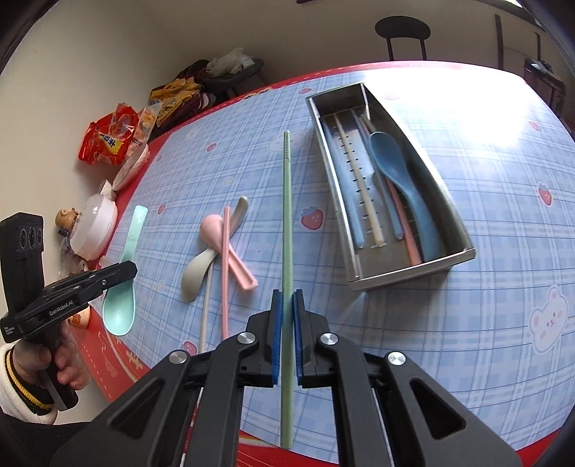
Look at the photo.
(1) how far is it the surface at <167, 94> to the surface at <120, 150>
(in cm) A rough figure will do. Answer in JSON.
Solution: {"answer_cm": 45}
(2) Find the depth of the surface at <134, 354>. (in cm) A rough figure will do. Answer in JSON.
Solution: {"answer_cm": 26}
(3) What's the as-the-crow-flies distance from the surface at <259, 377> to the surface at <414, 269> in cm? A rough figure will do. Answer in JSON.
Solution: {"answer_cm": 12}
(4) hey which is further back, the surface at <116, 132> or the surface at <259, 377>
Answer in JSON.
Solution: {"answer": "surface at <116, 132>"}
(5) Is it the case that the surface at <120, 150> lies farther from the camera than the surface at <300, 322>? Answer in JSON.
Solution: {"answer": true}
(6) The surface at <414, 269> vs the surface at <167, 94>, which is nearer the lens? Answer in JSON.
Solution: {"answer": "surface at <414, 269>"}
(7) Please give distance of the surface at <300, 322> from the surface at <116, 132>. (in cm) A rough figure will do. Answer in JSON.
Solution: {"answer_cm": 93}
